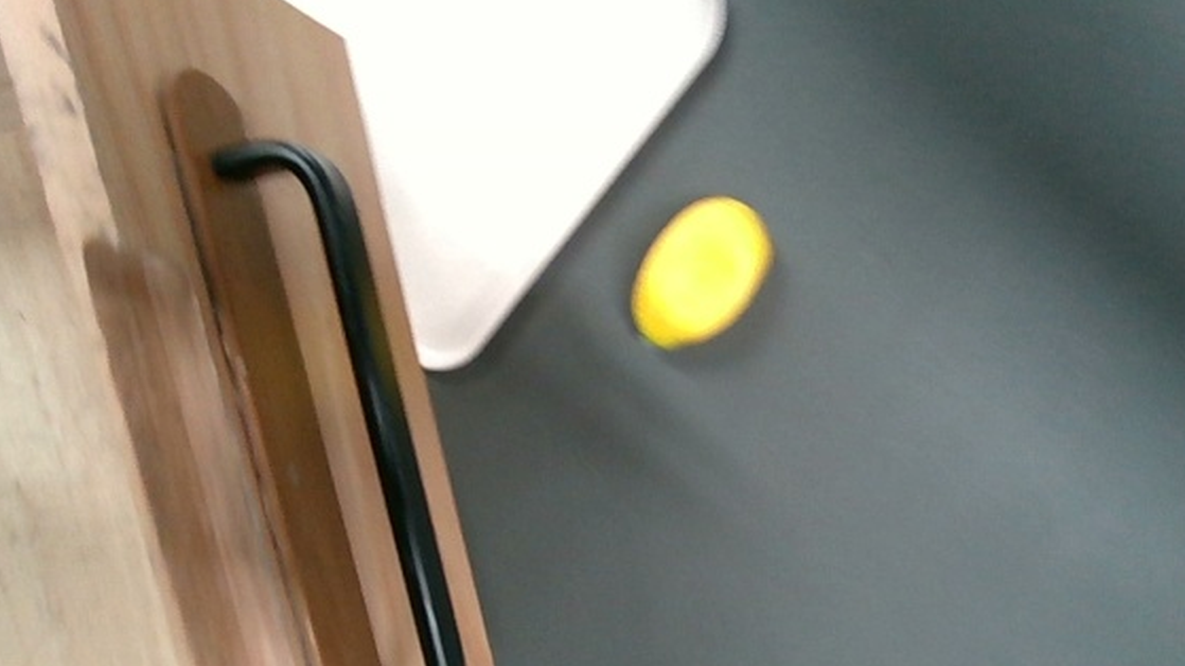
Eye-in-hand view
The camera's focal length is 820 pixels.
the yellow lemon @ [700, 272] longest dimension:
3 in
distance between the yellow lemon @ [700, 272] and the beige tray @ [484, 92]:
6 in
